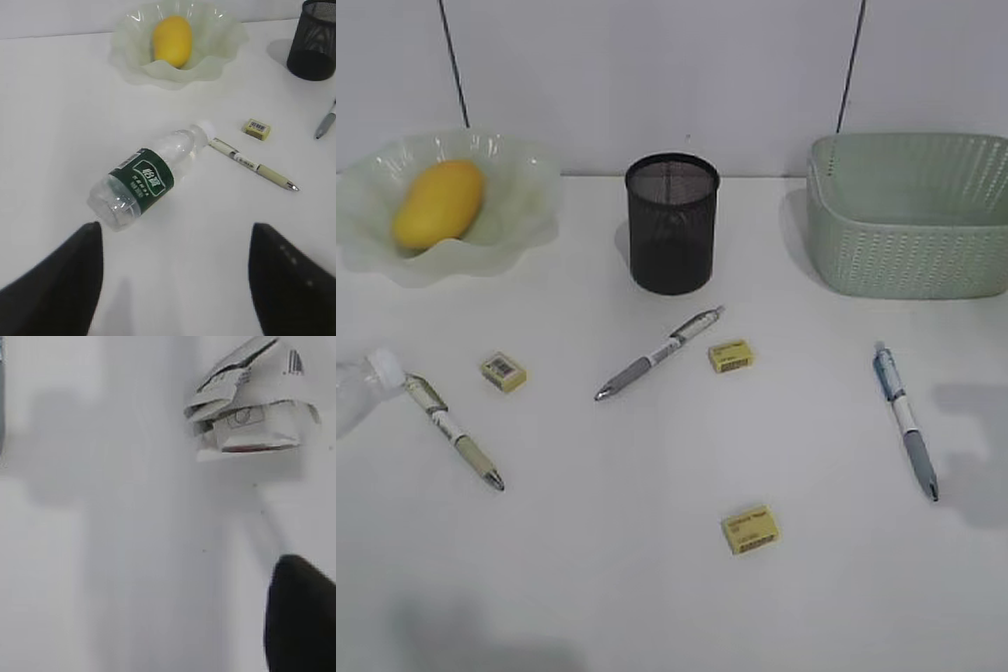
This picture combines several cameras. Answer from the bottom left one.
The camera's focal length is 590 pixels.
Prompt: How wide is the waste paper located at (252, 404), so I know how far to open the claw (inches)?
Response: Approximately 2.2in.

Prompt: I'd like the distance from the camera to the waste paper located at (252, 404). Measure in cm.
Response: Around 27.3cm.

